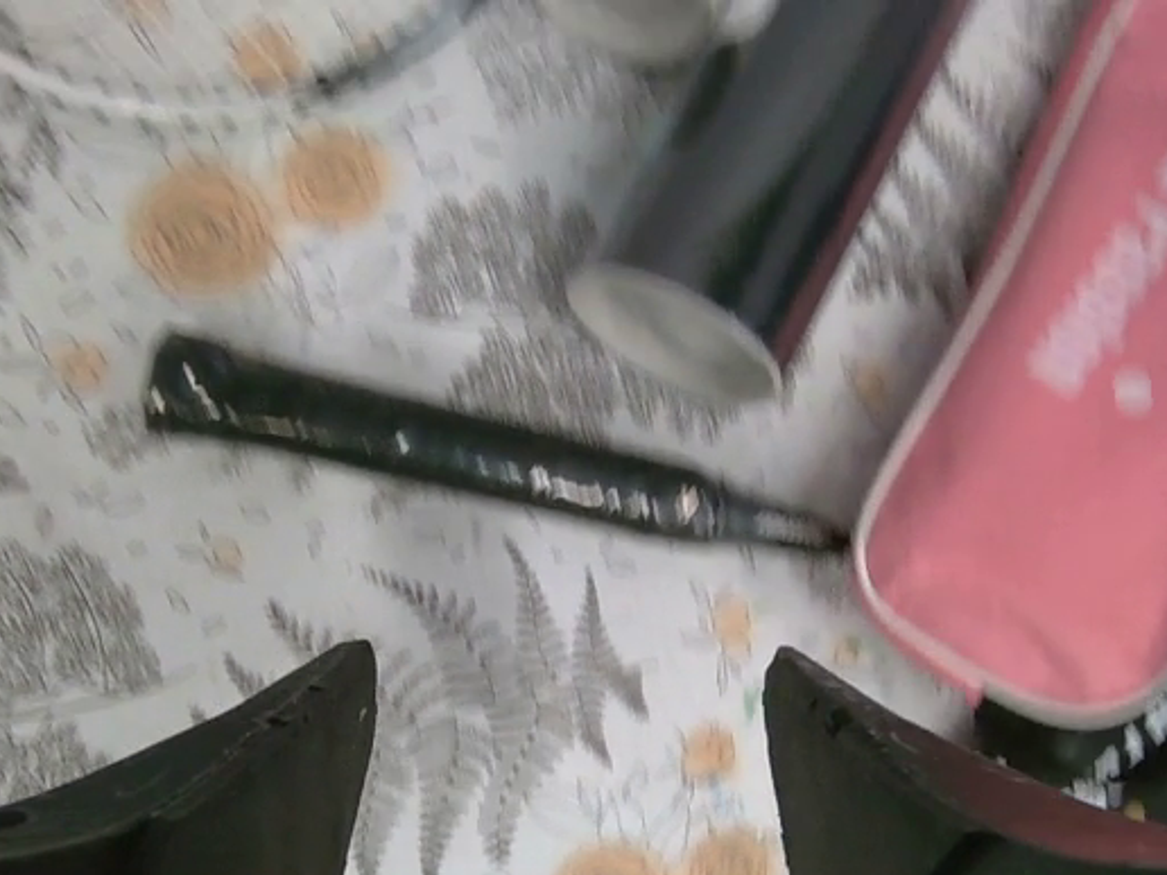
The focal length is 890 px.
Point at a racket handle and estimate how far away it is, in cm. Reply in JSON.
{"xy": [206, 390], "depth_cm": 23.8}
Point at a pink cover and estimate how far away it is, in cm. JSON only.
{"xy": [1048, 532], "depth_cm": 25.7}
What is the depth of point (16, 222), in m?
0.243
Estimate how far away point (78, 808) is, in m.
0.078
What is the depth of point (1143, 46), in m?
0.286
